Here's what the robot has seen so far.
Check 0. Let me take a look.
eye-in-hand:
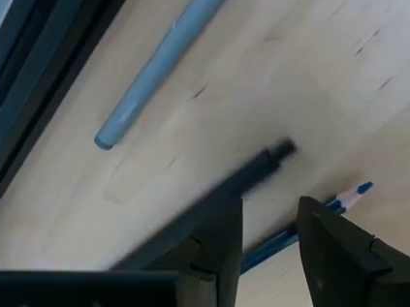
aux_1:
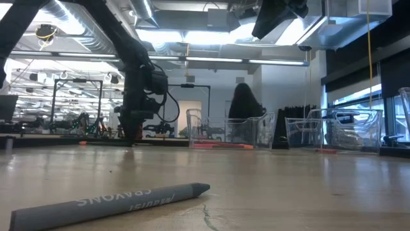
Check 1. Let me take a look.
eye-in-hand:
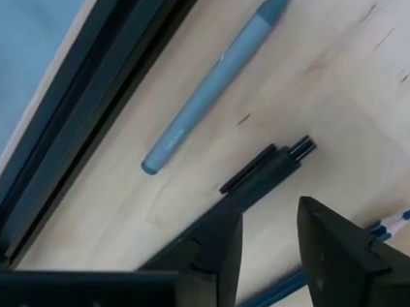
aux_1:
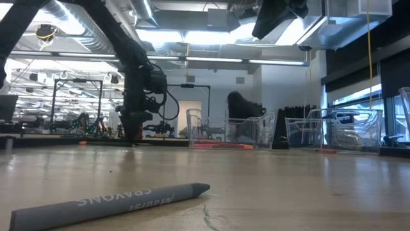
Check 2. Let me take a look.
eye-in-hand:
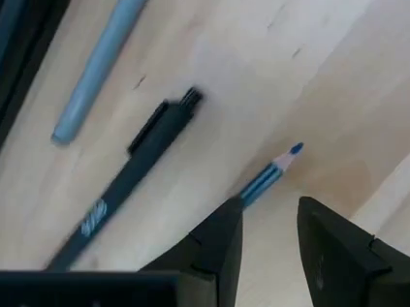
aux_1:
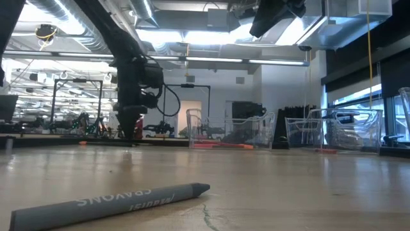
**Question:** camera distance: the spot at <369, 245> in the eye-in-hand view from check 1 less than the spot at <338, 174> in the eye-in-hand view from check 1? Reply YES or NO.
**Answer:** YES.

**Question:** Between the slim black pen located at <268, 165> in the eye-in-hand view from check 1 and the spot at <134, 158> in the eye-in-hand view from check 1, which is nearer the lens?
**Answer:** The slim black pen located at <268, 165> in the eye-in-hand view from check 1.

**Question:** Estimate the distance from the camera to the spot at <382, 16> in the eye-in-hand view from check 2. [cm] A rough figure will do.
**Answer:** 10 centimetres.

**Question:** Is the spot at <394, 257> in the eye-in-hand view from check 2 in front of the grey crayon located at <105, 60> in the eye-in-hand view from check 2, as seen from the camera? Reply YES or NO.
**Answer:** YES.

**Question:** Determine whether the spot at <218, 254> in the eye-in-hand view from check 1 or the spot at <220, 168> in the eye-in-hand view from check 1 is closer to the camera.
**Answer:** The spot at <218, 254> in the eye-in-hand view from check 1.

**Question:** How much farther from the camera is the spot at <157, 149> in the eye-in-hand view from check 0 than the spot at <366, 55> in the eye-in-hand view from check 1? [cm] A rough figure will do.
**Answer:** 3 centimetres.

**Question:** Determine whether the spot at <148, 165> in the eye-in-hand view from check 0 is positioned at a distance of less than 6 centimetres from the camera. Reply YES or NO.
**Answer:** NO.

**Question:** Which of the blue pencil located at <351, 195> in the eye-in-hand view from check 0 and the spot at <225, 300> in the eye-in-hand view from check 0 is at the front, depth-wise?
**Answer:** The spot at <225, 300> in the eye-in-hand view from check 0.

